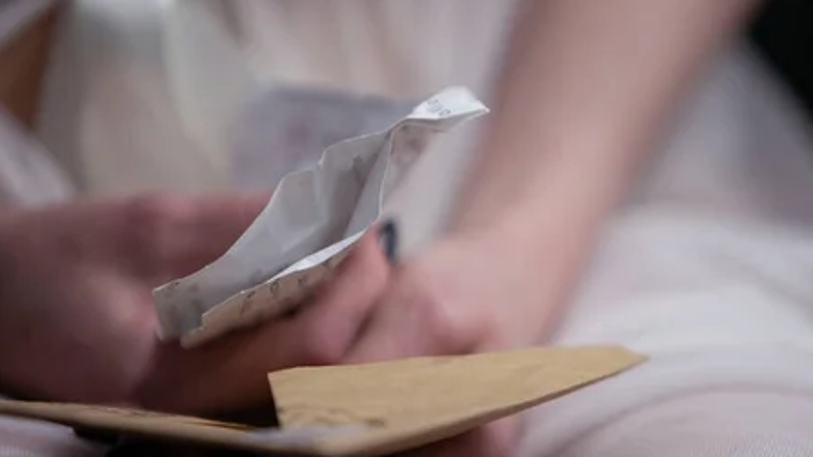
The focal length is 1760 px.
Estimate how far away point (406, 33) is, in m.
0.71
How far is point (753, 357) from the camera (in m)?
0.55
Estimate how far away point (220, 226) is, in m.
0.53
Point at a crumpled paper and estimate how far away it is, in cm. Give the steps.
Position in the image: (306, 226)
Endpoints: (164, 335), (466, 91)
Size in the image = √((466 − 164)² + (335 − 91)²) = 388 px
Actual size ≈ 10.5 cm
Distance from the camera = focal length × actual size ÷ size in the image = 1760 × 10.5 ÷ 388 = 47.6 cm
